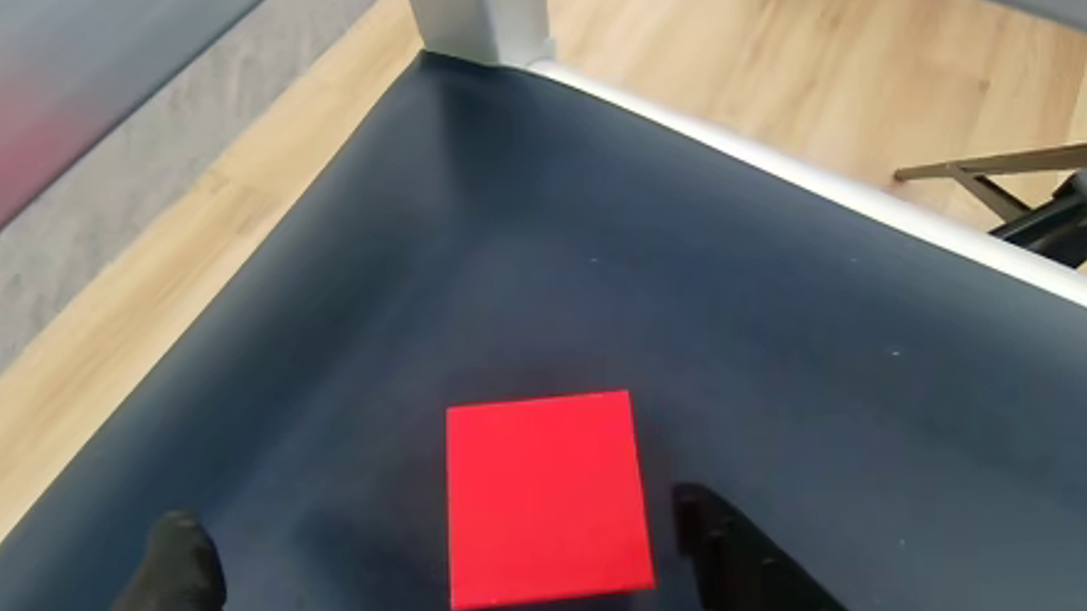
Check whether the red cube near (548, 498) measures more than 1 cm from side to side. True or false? true
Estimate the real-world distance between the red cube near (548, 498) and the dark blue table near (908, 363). 8.4 cm
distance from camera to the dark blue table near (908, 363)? 12.7 cm
